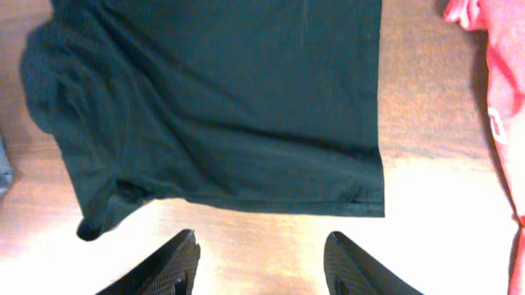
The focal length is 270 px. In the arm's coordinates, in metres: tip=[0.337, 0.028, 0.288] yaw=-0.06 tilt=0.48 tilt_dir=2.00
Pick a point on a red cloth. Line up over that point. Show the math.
Red cloth: pixel (495, 15)
Where the gripper would land: (309, 169)
Offset right in the image: about 0.206 m
Offset up in the image: about 0.183 m
Image right, in the arm's axes = (cos(yaw), sin(yaw)) = (cos(-0.06), sin(-0.06)) = (0.998, -0.060)
Image up, in the arm's axes = (-sin(yaw), cos(yaw)) = (0.060, 0.998)
Move = offset right * image right + offset up * image up = 0.206 * (0.998, -0.060) + 0.183 * (0.060, 0.998) = (0.217, 0.170) m
Goal = tip + move = (0.337, 0.028) + (0.217, 0.170) = (0.554, 0.198) m
Distance to move = sqrt(0.217^2 + 0.170^2) = 0.276 m
Lined up already (within 0.02 m)? 0.276 >= 0.02, so no
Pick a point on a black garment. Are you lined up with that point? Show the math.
Black garment: pixel (203, 98)
Where the gripper would land: (309, 169)
Offset right in the image: about -0.165 m
Offset up in the image: about 0.106 m
Image right, in the arm's axes = (cos(yaw), sin(yaw)) = (cos(-0.06), sin(-0.06)) = (0.998, -0.060)
Image up, in the arm's axes = (-sin(yaw), cos(yaw)) = (0.060, 0.998)
Move = offset right * image right + offset up * image up = -0.165 * (0.998, -0.060) + 0.106 * (0.060, 0.998) = (-0.158, 0.116) m
Goal = tip + move = (0.337, 0.028) + (-0.158, 0.116) = (0.179, 0.144) m
Distance to move = sqrt((-0.158)^2 + 0.116^2) = 0.196 m
Lined up (within 0.02 m)? 0.196 >= 0.02, so no
